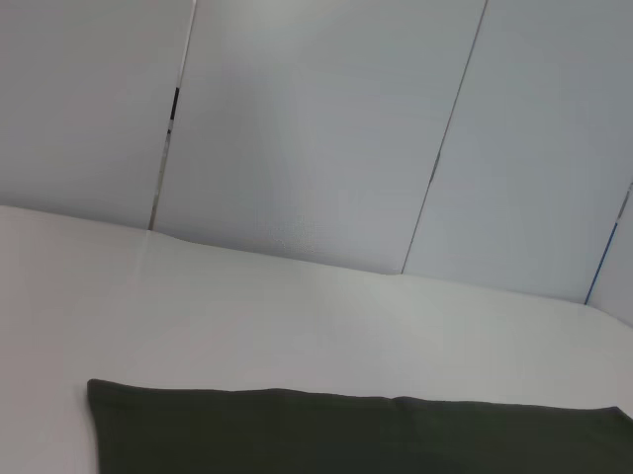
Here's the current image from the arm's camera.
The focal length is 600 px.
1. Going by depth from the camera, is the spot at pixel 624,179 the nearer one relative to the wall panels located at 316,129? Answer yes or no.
no
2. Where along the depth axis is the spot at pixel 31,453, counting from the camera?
14.0 inches
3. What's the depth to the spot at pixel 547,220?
40.3 inches
